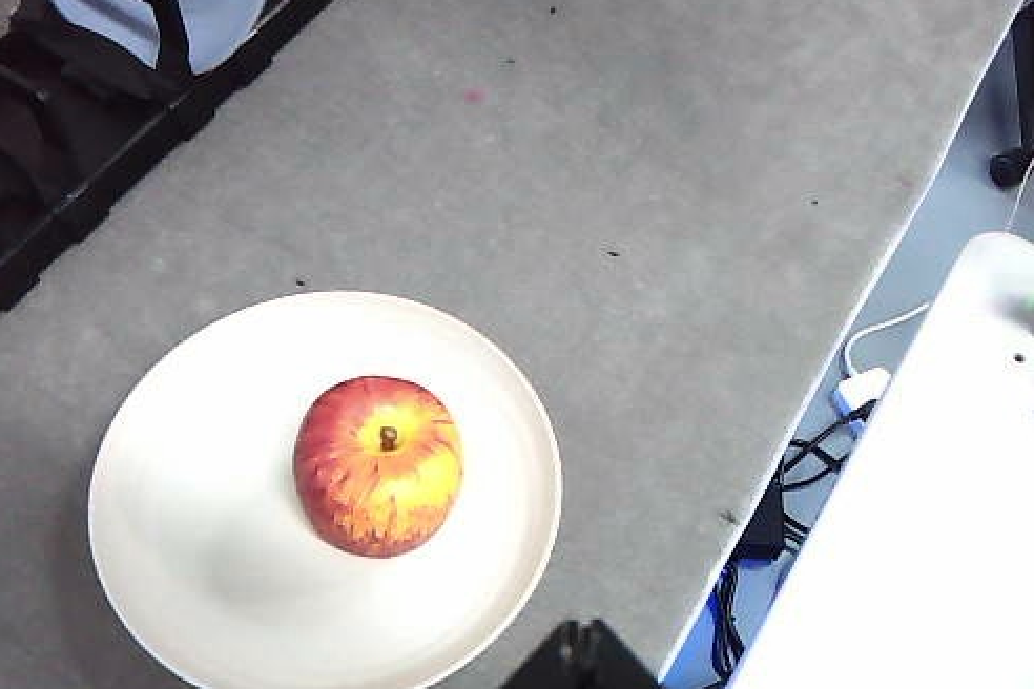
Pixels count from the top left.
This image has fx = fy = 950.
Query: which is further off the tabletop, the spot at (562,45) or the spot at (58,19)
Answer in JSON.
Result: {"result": "spot at (58,19)"}
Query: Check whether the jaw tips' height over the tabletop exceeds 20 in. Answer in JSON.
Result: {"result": false}
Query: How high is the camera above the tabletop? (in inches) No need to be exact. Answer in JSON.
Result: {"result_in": 16}
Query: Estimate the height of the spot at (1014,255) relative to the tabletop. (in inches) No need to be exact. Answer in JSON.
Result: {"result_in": 0}
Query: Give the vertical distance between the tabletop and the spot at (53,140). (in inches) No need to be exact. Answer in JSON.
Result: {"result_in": 1}
